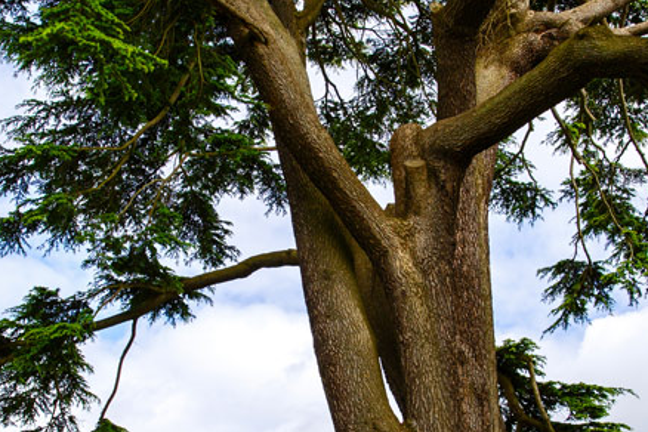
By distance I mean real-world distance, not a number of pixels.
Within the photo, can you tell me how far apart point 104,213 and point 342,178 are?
2.64m

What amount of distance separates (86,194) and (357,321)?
10.7 feet

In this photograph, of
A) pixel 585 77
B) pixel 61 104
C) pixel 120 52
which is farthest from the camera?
pixel 61 104

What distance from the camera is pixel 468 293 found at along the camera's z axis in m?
8.21

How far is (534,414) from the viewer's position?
937 cm

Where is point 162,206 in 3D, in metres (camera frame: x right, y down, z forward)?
(-1.62, -0.09, 9.29)

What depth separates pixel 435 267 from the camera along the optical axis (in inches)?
324

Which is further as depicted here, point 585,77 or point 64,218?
point 64,218

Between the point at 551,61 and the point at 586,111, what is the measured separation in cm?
408

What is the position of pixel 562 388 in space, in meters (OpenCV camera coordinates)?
(2.40, 1.74, 9.22)

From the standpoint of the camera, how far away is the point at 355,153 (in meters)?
11.7

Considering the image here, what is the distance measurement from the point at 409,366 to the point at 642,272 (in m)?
2.96

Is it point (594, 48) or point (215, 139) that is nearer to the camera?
point (594, 48)

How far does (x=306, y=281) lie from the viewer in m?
8.65

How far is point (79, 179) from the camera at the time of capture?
30.9 feet

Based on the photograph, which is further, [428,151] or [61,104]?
[61,104]

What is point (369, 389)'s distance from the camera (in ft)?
25.5

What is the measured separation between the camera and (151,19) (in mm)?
8658

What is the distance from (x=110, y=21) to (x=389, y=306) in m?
3.57

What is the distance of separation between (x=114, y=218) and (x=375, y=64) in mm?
4976

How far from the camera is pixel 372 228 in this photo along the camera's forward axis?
814 centimetres

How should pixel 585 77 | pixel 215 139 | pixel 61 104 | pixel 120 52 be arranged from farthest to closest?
pixel 61 104, pixel 215 139, pixel 585 77, pixel 120 52

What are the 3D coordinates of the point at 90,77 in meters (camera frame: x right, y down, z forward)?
(-1.81, -1.06, 7.29)
